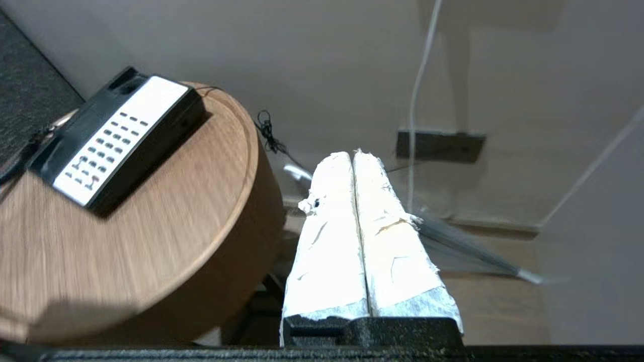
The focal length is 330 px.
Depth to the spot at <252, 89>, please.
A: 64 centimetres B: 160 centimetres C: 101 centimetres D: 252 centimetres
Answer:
A: 64 centimetres
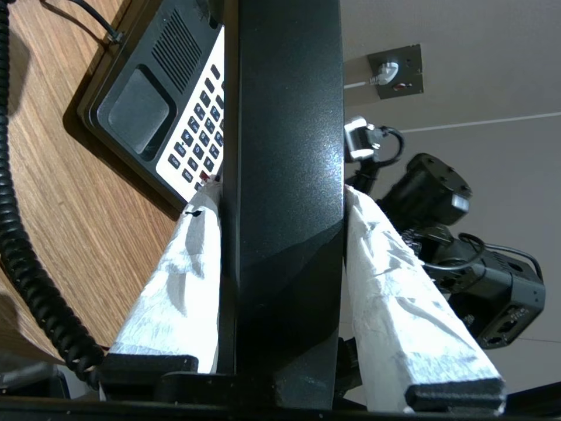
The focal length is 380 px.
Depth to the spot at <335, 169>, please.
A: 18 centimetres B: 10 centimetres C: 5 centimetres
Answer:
B: 10 centimetres
